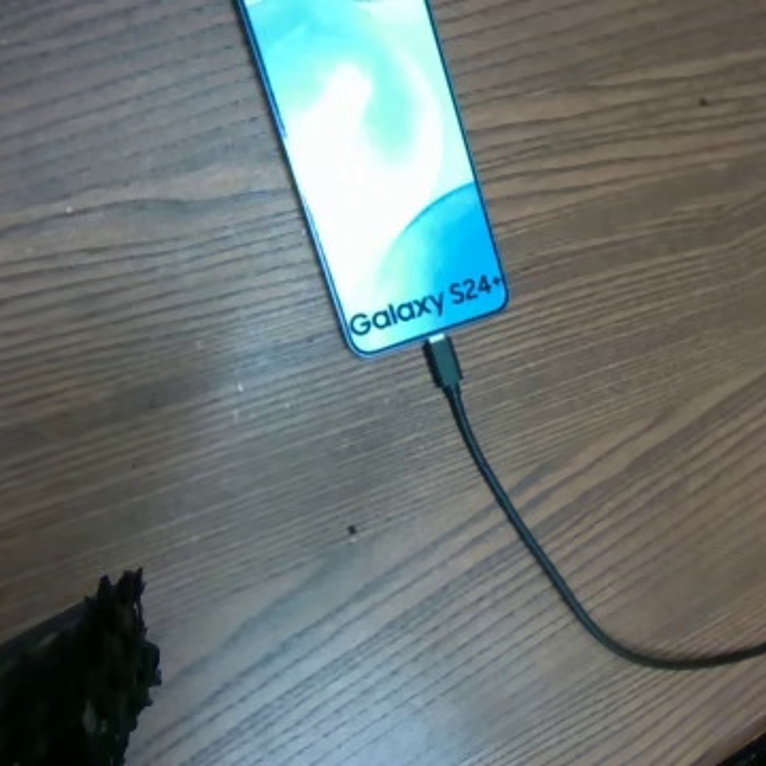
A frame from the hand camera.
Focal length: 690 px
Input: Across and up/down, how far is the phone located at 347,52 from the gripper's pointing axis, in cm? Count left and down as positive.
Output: (5.0, -7.1)
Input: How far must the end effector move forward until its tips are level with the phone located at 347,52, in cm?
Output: 23.2
